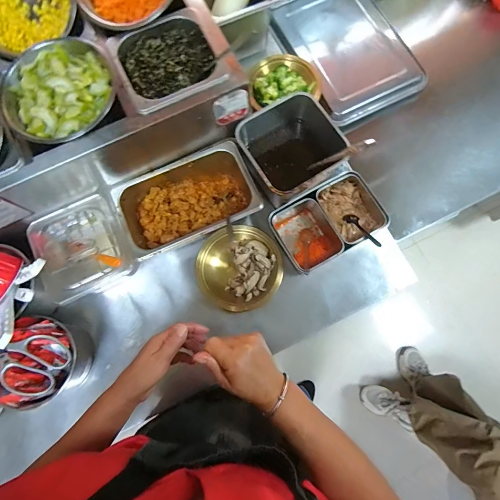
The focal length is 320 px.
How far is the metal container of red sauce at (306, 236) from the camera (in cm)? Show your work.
Opposite edges: (288, 204), (323, 263)
Physical span ~ 14.5 cm
Span in the image = sqrt((323 - 288)**2 + (263 - 204)**2) = 69 px
Distance = focal length * physical span / span in the image = 320 * 14.5 / 69 = 67.2 cm
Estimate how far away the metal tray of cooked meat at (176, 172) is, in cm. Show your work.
Opposite edges: (125, 225), (248, 173)
Physical span ~ 27.7 cm
Span in the image = sqrt((248 - 125)**2 + (225 - 173)**2) = 134 px
Distance = focal length * physical span / span in the image = 320 * 27.7 / 134 = 66.1 cm
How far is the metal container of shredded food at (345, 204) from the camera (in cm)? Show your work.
Opposite edges: (335, 179), (372, 235)
Physical span ~ 14.6 cm
Span in the image = sqrt((372 - 335)**2 + (235 - 179)**2) = 67 px
Distance = focal length * physical span / span in the image = 320 * 14.6 / 67 = 69.7 cm
